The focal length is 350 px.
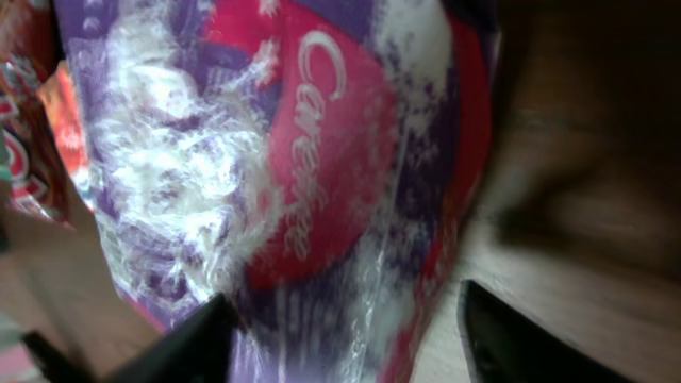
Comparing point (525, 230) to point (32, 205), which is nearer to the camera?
point (525, 230)

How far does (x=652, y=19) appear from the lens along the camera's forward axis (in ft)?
0.23

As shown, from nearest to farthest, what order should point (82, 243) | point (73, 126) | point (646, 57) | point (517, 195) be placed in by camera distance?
point (646, 57), point (517, 195), point (73, 126), point (82, 243)

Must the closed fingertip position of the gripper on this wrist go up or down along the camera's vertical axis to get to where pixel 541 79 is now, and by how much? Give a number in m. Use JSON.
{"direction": "up", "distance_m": 0.061}

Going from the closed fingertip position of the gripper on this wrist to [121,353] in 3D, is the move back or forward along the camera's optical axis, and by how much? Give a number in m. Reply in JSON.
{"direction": "forward", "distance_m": 0.243}

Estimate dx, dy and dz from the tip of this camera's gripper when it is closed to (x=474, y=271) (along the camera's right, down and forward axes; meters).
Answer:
(0.043, -0.010, 0.012)

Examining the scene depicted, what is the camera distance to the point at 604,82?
0.249 ft

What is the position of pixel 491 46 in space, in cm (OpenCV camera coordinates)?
(3.8, -3.5, 8.4)

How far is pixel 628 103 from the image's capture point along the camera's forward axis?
0.07 metres

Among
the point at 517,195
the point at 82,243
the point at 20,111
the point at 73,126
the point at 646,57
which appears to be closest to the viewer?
the point at 646,57

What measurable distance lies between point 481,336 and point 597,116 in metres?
0.06

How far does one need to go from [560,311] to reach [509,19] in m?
0.08

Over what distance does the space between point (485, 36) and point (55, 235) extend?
405 mm

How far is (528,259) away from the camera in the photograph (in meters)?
0.10

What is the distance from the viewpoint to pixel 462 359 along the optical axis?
0.12m

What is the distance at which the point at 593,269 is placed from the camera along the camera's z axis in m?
0.09

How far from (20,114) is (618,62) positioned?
0.891 feet

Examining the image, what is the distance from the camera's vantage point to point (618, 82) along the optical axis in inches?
2.94

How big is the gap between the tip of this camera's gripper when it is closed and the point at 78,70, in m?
0.10

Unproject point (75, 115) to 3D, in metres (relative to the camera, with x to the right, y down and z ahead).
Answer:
(-0.123, -0.035, 0.161)

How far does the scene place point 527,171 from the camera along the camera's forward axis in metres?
0.09

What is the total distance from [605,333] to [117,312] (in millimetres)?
350

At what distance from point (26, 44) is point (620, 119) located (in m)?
0.27

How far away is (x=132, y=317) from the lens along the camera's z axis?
29.0 centimetres

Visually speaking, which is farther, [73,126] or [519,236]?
[73,126]

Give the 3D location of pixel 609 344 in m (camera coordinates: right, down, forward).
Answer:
(0.073, 0.041, 0.091)
